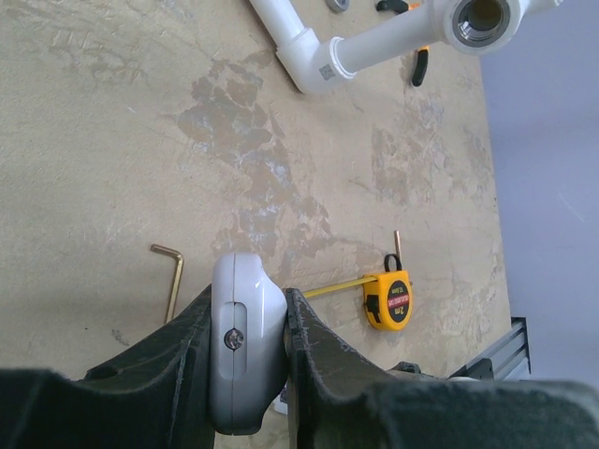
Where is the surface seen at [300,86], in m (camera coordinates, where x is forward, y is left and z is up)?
(0.327, -0.001, 0.112)

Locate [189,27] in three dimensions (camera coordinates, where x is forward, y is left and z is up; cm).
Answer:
(26.5, 7.4, 13.2)

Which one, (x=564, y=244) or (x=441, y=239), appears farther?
(x=564, y=244)

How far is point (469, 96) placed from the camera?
2.142ft

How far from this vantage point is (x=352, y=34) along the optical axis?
1.364 ft

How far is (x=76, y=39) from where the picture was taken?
20.9cm

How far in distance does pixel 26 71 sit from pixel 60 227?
0.258ft

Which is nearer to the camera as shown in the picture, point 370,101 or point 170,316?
point 170,316

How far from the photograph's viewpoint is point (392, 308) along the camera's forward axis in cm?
38.0

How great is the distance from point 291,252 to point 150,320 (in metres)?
0.125

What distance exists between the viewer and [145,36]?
240mm

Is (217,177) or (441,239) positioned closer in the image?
(217,177)

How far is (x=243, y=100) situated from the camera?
29.5 centimetres

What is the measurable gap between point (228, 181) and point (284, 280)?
0.283 ft

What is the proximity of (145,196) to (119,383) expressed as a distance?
0.183 metres

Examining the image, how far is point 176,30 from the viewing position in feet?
0.842

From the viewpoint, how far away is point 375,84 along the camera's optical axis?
43.9cm

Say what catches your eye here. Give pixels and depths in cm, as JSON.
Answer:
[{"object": "hex key", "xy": [176, 282], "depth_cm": 23.7}, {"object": "yellow tape measure", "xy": [390, 299], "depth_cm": 37.8}, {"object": "white remote control", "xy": [247, 323], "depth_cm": 10.5}]
